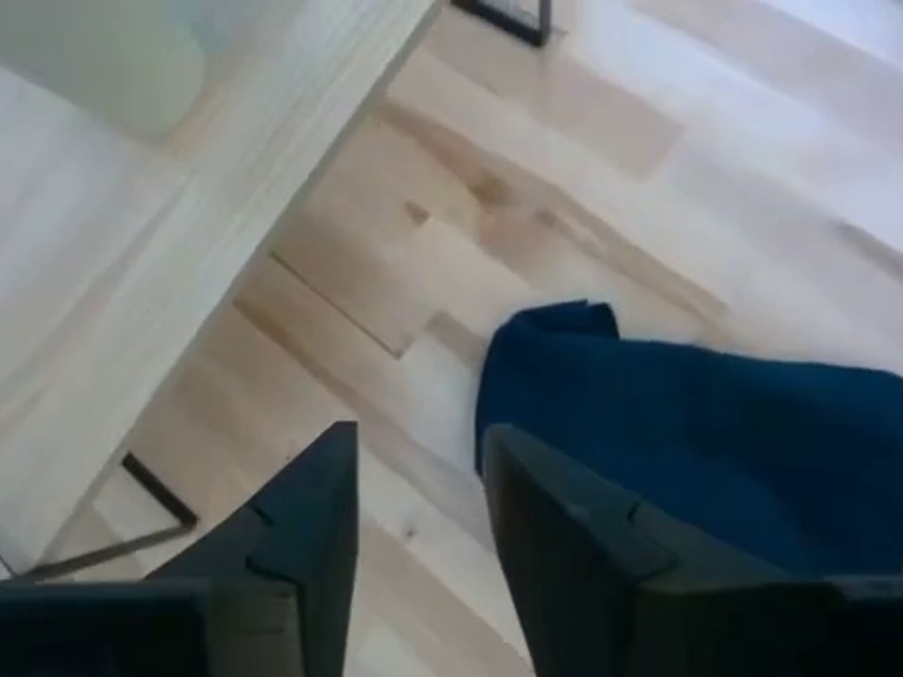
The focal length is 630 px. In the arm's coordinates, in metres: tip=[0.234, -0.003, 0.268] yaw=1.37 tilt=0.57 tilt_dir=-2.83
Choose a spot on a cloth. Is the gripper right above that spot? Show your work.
Cloth: pixel (798, 456)
Going straight down, the gripper lands at: (534, 435)
Gap right in the image ≈ 0.133 m
Gap up in the image ≈ -0.011 m
Image right, in the arm's axes = (cos(yaw), sin(yaw)) = (cos(1.37), sin(1.37)) = (0.199, 0.980)
Image up, in the arm's axes = (-sin(yaw), cos(yaw)) = (-0.980, 0.199)
Move = gap right × image right + gap up × image up = 0.133 × (0.199, 0.980) + (-0.011) × (-0.980, 0.199) = (0.037, 0.128) m
Goal = tip + move = (0.234, -0.003) + (0.037, 0.128) = (0.271, 0.125) m
Distance to move = √(0.037² + 0.128²) = 0.133 m
Lined up (within 0.02 m)? 0.133 ≥ 0.02, so no
